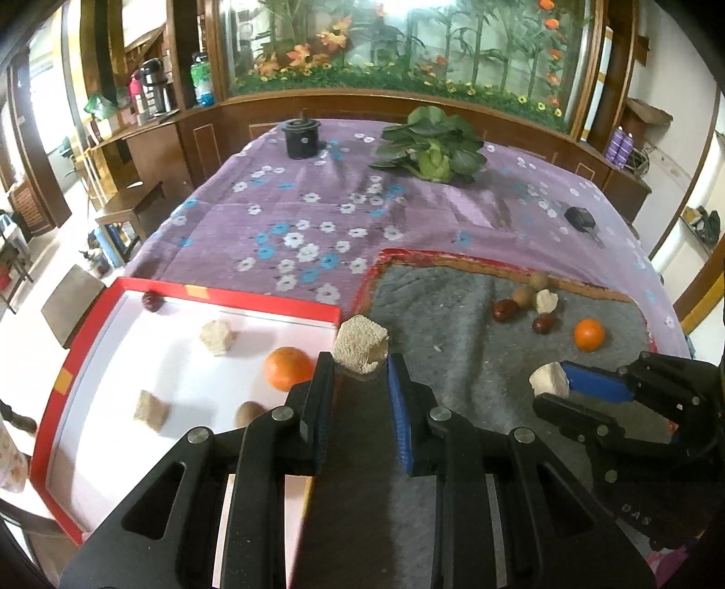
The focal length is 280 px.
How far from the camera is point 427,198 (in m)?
0.37

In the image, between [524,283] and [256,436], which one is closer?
[256,436]

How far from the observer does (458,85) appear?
3.100 ft

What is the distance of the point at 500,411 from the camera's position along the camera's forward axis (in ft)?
0.60

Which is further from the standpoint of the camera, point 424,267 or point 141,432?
point 424,267

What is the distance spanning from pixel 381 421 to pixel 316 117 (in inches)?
51.20

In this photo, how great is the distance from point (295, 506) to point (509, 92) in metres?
1.56

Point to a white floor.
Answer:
(72,260)

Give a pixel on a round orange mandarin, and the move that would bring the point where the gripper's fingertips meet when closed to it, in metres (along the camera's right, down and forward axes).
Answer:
(287, 367), offset (-0.047, 0.012, 0.044)

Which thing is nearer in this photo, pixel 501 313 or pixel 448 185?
pixel 501 313

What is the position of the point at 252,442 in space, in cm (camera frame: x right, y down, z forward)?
(-2.9, 4.0, 6.5)

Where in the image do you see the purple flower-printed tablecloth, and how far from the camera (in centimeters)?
[317, 218], 32.9 centimeters

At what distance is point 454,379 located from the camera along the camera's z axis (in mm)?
199

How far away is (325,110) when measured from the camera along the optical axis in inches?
41.59

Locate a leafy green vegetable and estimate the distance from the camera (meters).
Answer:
(433, 145), 0.354 meters

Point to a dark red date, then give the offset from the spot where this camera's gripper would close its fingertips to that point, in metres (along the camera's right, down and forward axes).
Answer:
[151,301], offset (-0.205, -0.030, 0.089)

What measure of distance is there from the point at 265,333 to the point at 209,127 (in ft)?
4.55

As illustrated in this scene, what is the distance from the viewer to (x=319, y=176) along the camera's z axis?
0.40m

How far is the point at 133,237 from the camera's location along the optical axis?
1.29 metres

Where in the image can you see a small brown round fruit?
[248, 412]

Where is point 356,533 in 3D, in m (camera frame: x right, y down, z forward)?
(-0.001, 0.147, 0.127)

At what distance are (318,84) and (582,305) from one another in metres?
1.30

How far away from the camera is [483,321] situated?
0.23 metres
